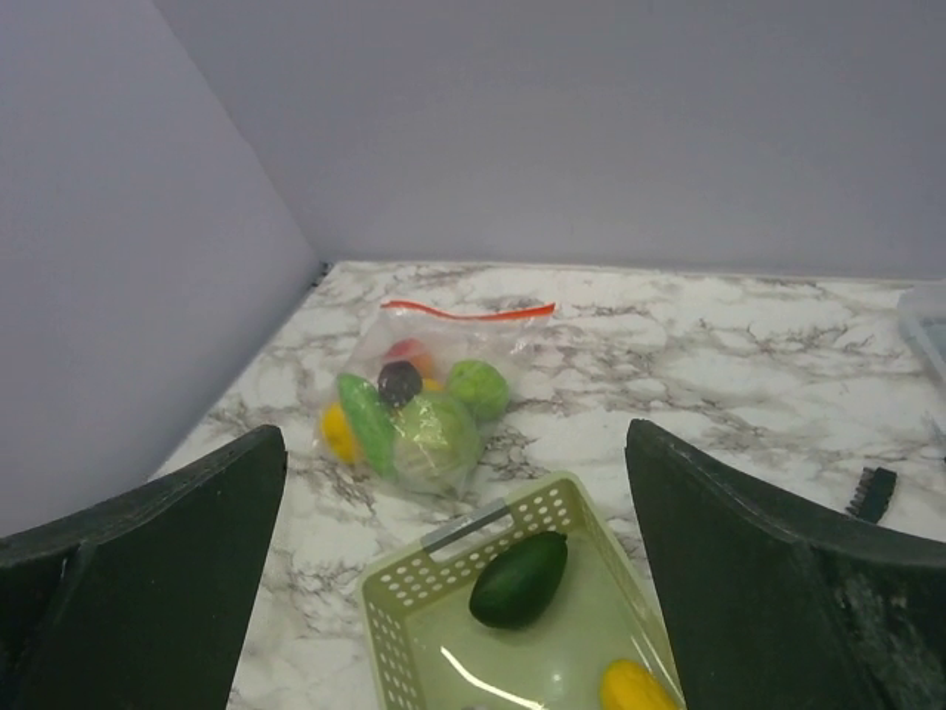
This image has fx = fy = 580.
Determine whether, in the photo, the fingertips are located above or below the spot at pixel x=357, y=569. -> In the photo, the fingertips are above the spot at pixel x=357, y=569.
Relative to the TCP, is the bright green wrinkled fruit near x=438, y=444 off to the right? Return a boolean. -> False
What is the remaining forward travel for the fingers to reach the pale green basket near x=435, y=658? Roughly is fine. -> In the gripper's forward direction, the gap from the tips to the pale green basket near x=435, y=658 measures 4 cm.
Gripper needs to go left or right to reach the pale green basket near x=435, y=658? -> For alignment with the pale green basket near x=435, y=658, the direction of travel is left.
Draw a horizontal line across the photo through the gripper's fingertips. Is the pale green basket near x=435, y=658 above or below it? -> In the photo, the pale green basket near x=435, y=658 is below the gripper's fingertips.
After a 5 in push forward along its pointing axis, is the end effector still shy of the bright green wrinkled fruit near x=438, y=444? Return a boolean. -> True
